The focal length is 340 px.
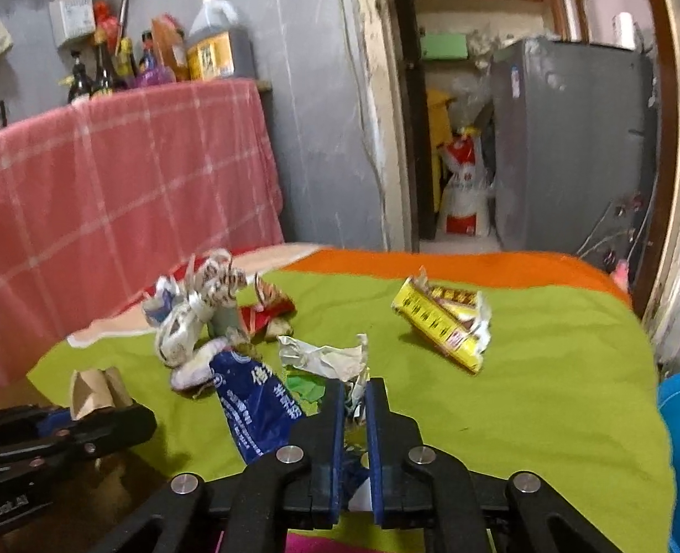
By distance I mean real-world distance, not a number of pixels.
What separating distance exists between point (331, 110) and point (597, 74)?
0.818 metres

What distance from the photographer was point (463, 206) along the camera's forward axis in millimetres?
1496

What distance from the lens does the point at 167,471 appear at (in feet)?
0.468

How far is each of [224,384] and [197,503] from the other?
0.364 feet

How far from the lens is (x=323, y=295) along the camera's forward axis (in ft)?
0.931

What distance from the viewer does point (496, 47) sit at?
50.53 inches

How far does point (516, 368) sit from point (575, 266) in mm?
161

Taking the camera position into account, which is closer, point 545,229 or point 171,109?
point 171,109

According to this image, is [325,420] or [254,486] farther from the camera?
[325,420]

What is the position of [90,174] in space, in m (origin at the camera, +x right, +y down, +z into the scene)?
(-0.277, -0.119, 0.291)

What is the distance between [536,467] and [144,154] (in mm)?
482

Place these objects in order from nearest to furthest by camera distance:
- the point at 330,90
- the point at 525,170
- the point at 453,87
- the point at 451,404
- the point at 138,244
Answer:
the point at 451,404, the point at 138,244, the point at 330,90, the point at 525,170, the point at 453,87

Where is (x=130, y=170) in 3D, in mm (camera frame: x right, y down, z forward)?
(-257, -134, 345)

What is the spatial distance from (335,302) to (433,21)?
1.914 metres

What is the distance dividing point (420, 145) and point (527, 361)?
137.6 centimetres

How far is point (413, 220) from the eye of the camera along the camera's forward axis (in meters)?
0.791

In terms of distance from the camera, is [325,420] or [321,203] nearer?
[325,420]

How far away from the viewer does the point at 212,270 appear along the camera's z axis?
23.6cm

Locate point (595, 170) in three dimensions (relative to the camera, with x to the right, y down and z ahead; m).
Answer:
(0.781, -0.345, 0.795)

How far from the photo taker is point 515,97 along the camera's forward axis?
2.860 feet

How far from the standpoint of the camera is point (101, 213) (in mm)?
314

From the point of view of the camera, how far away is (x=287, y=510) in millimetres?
61

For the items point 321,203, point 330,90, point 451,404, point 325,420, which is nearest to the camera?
point 325,420
